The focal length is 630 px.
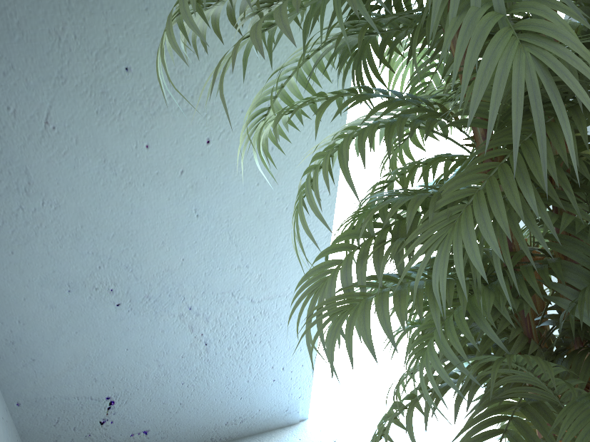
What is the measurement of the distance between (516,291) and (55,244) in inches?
51.6

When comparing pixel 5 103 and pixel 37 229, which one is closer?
pixel 5 103

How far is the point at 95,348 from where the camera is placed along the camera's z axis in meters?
2.09

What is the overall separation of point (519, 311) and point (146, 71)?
3.44 ft

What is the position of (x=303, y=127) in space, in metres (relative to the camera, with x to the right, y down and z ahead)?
(0.02, -0.26, 1.80)

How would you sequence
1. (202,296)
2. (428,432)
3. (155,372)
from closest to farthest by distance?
(202,296)
(155,372)
(428,432)

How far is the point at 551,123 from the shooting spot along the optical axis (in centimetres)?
78

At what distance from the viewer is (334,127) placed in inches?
72.2

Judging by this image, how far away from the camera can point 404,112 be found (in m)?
0.88

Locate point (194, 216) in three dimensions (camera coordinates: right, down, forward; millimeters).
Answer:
(-296, -13, 1870)

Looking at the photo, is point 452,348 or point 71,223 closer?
point 452,348

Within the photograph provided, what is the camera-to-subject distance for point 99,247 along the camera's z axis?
71.9 inches

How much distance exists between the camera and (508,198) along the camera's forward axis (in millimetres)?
709

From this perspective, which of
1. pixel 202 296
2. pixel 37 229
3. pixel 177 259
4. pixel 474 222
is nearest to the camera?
pixel 474 222

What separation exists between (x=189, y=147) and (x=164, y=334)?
748 mm

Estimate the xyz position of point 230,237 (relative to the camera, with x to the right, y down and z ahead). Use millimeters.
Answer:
(-201, 50, 1968)

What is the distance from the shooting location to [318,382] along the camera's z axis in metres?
3.13

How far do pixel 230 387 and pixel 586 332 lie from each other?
1777mm

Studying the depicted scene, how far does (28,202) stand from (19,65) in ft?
1.27

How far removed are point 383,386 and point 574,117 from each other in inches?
96.2

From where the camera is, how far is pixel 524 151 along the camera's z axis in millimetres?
751

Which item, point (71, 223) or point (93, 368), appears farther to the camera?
point (93, 368)

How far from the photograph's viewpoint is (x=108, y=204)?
5.72ft
